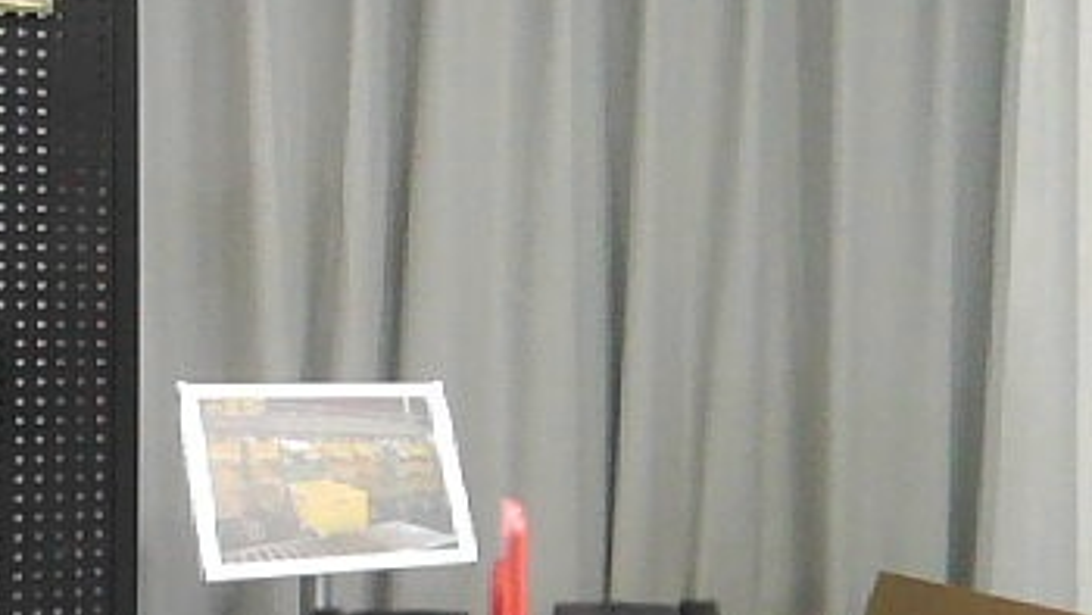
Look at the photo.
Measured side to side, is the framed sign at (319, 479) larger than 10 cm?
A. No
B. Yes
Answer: B
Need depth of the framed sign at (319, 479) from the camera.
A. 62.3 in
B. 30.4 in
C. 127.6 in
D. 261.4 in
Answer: A
